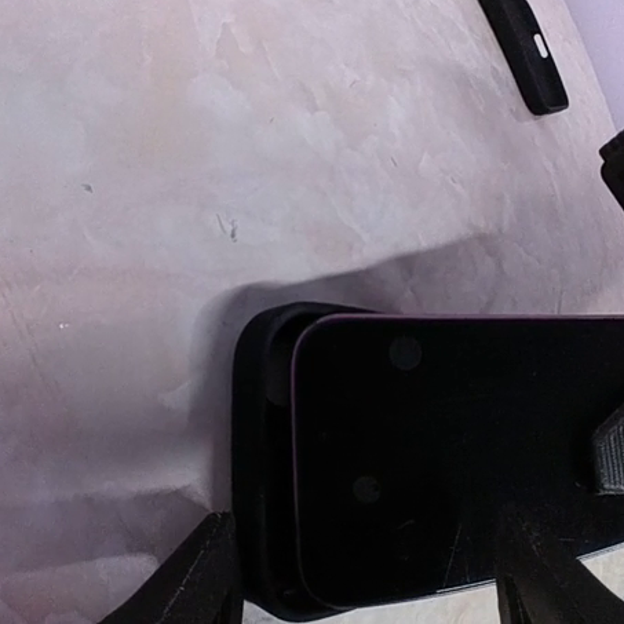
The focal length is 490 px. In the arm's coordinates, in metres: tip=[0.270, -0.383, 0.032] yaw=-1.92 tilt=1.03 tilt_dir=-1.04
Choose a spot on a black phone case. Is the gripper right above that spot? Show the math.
Black phone case: at (256, 486)
Going straight down, the gripper lands at: (348, 531)
Offset right in the image ≈ -0.017 m
Offset up in the image ≈ 0.011 m
Image right, in the arm's axes = (cos(yaw), sin(yaw)) = (cos(-1.92), sin(-1.92)) = (-0.342, -0.940)
Image up, in the arm's axes = (-sin(yaw), cos(yaw)) = (0.940, -0.342)
Move = offset right * image right + offset up * image up = -0.017 * (-0.342, -0.940) + 0.011 * (0.940, -0.342) = (0.016, 0.012) m
New position = tip + move = (0.270, -0.383) + (0.016, 0.012) = (0.286, -0.371) m
Distance to move = sqrt(0.016^2 + 0.012^2) = 0.02000 m
Lined up (within 0.02 m)? 0.02000 >= 0.02, so no
